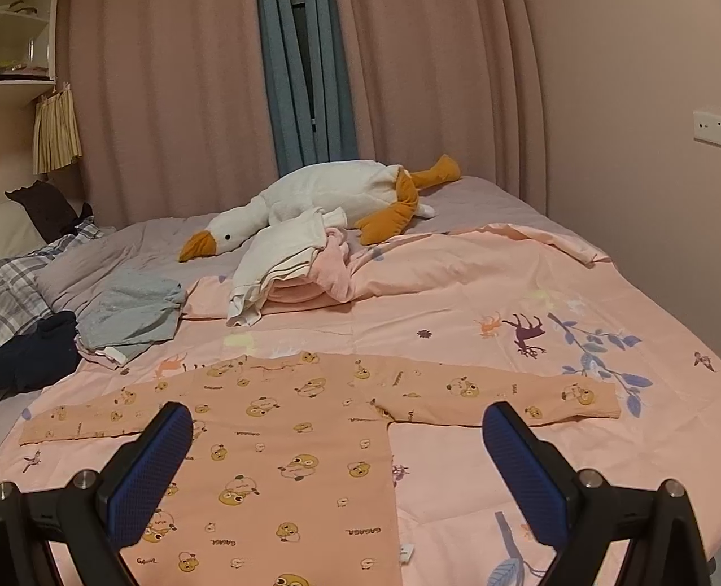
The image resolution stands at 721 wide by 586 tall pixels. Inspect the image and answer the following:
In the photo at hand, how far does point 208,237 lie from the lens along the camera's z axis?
992 mm

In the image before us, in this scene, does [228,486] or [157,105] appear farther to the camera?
[157,105]

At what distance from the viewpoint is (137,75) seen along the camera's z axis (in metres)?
1.125

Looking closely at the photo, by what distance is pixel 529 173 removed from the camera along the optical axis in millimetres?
1511

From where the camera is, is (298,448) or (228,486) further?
(298,448)

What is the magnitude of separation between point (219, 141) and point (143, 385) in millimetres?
1198

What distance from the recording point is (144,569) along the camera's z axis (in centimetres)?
22.5

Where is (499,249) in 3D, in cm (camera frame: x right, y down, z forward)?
(33.5, -10.6, 78.0)

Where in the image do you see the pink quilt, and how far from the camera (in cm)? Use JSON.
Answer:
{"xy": [537, 288], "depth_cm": 68.2}

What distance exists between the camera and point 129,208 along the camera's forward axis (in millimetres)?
1405

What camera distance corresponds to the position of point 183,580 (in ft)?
0.737

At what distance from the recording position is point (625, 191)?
39.38 inches

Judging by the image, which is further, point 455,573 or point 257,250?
point 257,250

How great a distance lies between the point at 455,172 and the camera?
1323 mm

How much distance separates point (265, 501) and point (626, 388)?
1.729ft

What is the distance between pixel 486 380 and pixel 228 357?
44.7 centimetres

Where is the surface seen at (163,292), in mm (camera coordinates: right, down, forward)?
(-472, -4, 736)

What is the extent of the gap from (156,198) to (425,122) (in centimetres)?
129.8
